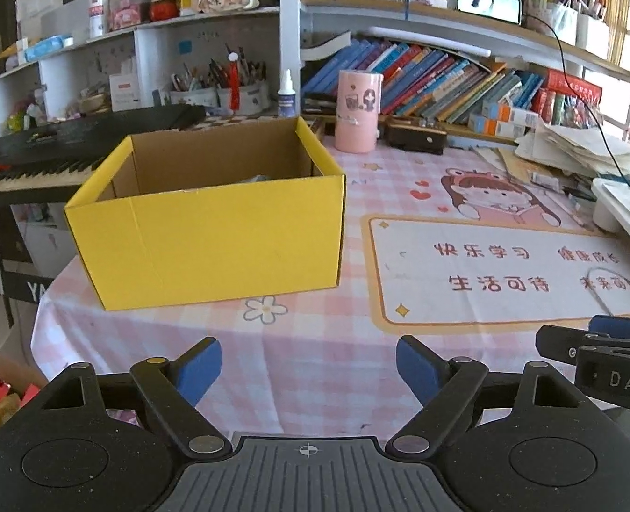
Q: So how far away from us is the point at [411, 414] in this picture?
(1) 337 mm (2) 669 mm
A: 1
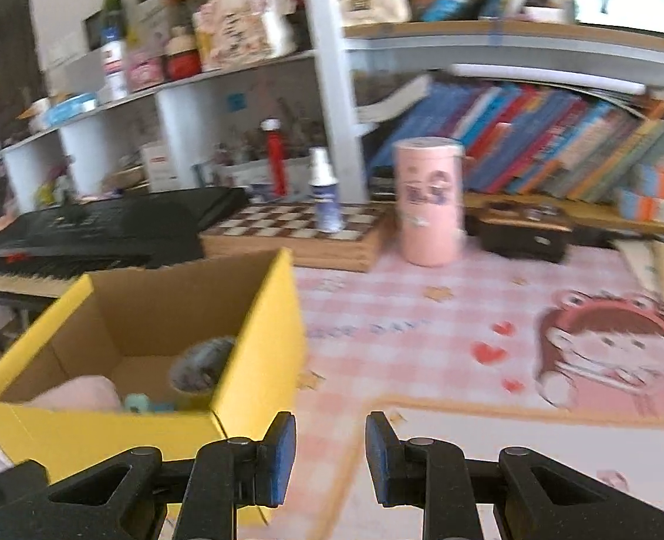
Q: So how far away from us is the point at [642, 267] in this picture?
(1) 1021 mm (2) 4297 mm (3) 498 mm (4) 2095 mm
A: 3
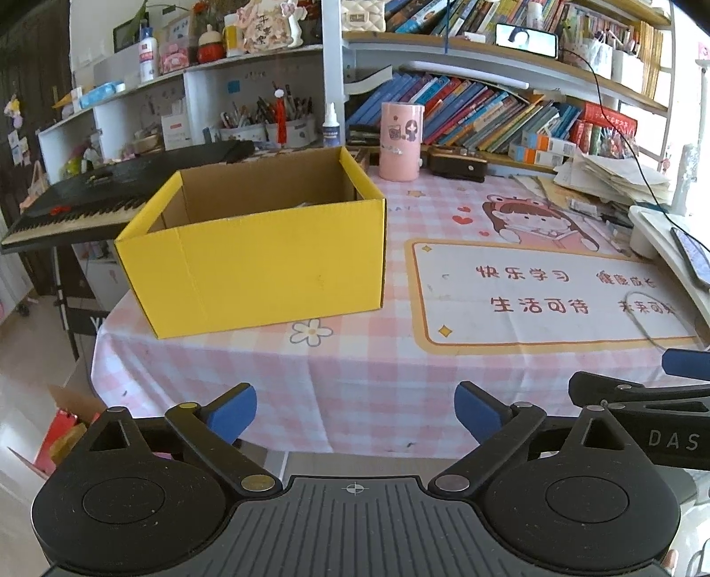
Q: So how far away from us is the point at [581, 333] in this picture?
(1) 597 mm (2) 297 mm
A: 2
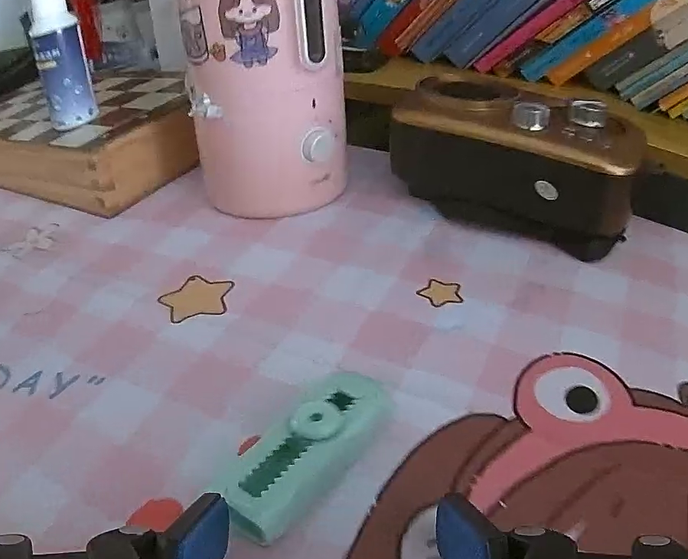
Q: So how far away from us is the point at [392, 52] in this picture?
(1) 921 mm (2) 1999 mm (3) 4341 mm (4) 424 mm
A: 4
